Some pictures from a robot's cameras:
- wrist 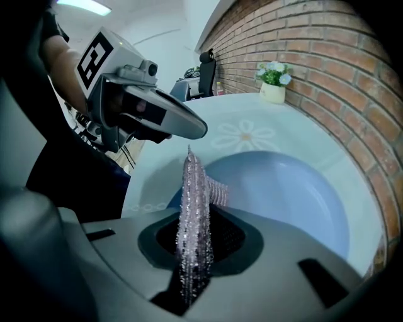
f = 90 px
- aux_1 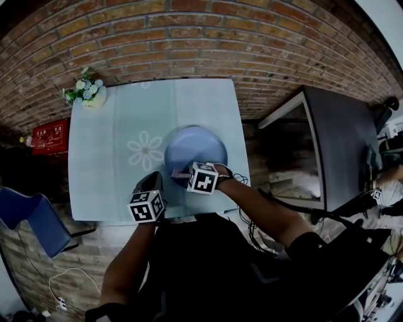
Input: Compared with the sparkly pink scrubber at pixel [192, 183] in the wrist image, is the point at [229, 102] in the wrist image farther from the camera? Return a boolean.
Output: true
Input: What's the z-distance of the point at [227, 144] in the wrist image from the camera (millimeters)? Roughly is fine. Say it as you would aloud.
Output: one hundred ninety-nine millimetres
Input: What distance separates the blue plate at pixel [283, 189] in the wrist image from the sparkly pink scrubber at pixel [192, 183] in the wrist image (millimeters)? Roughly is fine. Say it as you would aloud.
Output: one hundred thirty-seven millimetres
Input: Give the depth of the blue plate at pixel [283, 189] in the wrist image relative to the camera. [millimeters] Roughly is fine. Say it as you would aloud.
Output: one hundred fifteen millimetres
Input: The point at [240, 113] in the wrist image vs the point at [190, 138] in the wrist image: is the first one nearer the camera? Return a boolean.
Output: false
